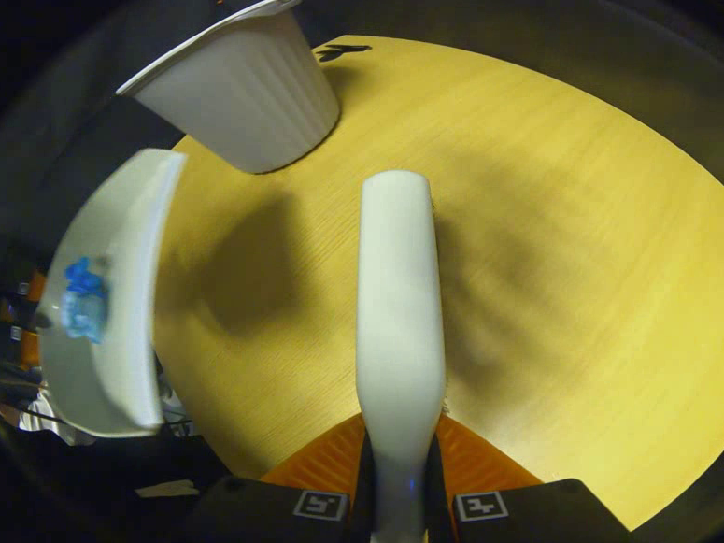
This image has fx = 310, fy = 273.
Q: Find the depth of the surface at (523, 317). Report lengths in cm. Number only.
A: 18.0
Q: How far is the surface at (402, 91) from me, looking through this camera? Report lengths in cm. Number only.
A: 28.6
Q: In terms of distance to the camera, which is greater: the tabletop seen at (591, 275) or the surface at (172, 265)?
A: surface at (172, 265)
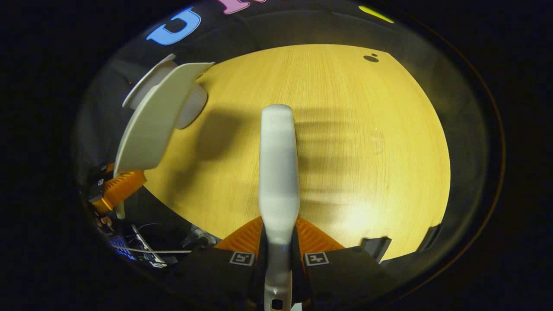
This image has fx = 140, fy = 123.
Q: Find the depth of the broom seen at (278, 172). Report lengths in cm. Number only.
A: 11.5
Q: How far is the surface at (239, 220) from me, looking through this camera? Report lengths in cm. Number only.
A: 24.8
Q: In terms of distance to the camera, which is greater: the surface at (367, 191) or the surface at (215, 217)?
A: surface at (215, 217)
